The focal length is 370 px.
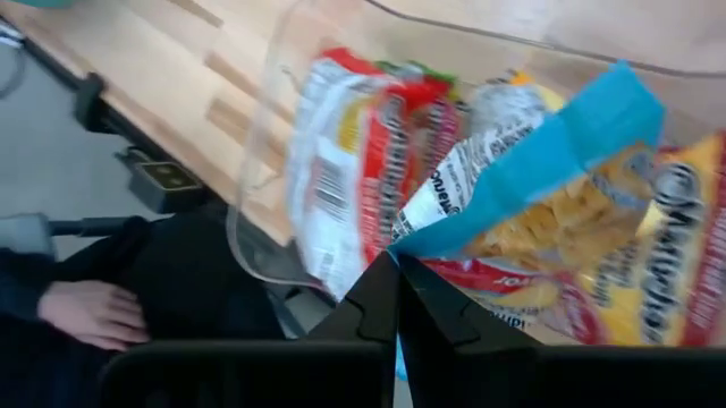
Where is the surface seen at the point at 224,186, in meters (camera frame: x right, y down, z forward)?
(-0.135, -0.020, 0.358)

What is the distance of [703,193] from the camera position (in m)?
0.17

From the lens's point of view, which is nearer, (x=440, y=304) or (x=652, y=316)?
(x=440, y=304)

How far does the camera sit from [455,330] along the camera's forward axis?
0.204 ft

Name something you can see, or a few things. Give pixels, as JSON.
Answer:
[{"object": "blue-edged snack packet", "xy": [545, 159]}]

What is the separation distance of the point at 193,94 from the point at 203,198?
0.10 metres

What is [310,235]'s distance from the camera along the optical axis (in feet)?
0.68

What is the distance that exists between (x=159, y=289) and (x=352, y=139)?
0.68 m

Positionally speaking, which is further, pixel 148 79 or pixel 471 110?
pixel 148 79

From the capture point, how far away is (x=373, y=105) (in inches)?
6.11

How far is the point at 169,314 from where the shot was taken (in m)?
0.68

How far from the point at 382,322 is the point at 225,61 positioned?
0.35m

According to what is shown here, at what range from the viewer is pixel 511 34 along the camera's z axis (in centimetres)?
25.9

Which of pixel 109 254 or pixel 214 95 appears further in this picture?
pixel 109 254

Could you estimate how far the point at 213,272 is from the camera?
0.70 metres

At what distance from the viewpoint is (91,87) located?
0.40m

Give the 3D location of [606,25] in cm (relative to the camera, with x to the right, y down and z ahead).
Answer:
(15.9, -11.9, 23.9)

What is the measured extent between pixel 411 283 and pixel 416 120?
10.1 cm
